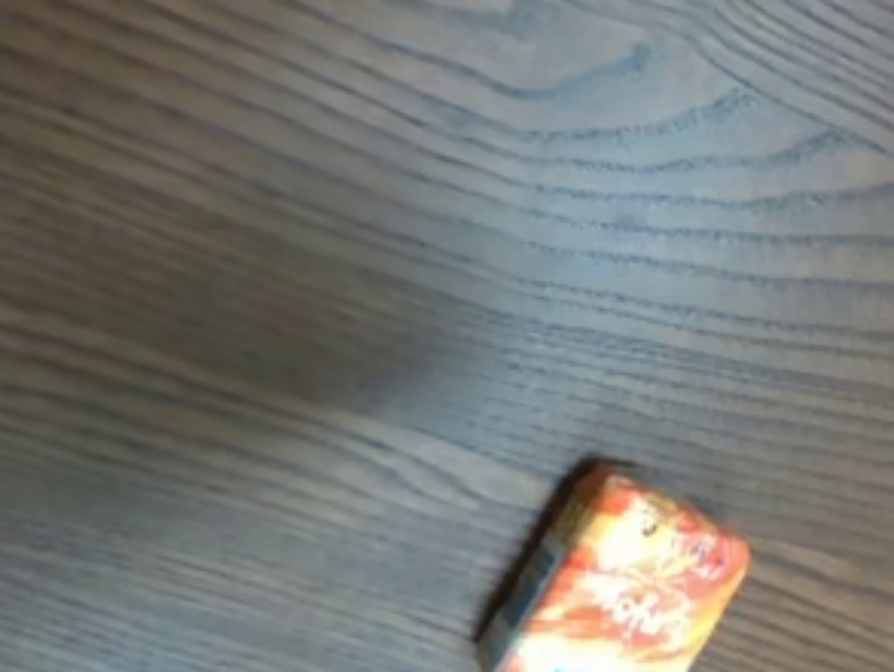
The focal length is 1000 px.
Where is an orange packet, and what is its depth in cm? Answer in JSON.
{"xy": [602, 621], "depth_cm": 28.7}
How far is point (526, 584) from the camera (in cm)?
29.3
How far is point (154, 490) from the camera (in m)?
0.280
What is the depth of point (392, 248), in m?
0.270
